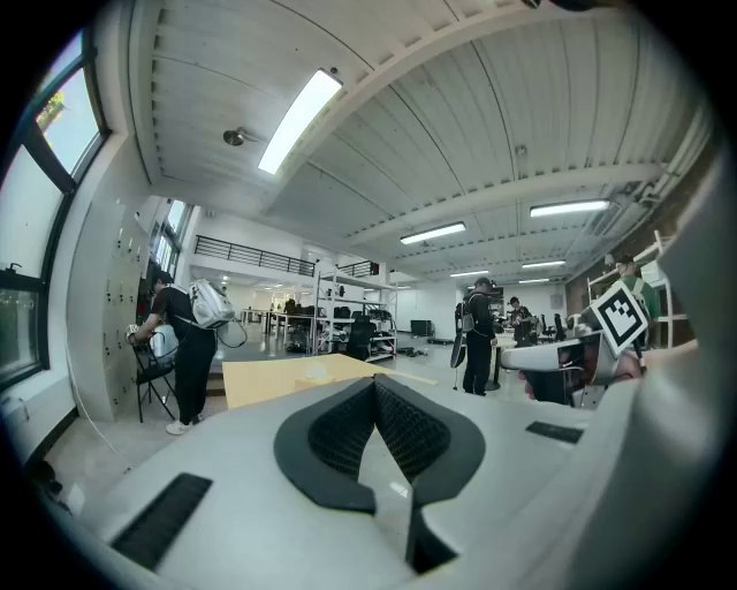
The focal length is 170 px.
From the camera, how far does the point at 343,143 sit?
1.43 metres

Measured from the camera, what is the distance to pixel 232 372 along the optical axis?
792 millimetres

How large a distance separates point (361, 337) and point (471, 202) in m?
2.63

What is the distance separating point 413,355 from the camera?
14.499ft

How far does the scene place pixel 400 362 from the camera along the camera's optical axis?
3.77 metres

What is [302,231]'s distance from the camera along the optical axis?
296.9cm

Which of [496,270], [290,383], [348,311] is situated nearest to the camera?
[290,383]

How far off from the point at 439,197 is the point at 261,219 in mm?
2761

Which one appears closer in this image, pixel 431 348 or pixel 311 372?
pixel 311 372

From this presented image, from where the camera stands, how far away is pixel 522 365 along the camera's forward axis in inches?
6.02

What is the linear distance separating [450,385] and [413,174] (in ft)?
10.20

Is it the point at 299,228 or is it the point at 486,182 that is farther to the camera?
the point at 299,228

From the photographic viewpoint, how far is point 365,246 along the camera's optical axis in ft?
13.49

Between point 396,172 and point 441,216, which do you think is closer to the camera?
point 396,172

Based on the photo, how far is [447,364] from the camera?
11.809ft

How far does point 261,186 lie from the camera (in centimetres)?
197.7

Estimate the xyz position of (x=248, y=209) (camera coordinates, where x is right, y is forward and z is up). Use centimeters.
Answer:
(-189.4, 220.8, 130.2)

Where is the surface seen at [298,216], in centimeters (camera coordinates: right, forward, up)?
(-128.8, 283.7, 138.5)

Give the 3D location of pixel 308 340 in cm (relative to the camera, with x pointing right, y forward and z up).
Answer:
(-119.0, 313.0, -89.9)

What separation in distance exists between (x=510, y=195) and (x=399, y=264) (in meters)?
3.48

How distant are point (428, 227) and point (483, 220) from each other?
995 mm

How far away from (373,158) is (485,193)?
1.51m

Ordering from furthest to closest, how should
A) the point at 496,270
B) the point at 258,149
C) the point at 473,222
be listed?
1. the point at 496,270
2. the point at 473,222
3. the point at 258,149
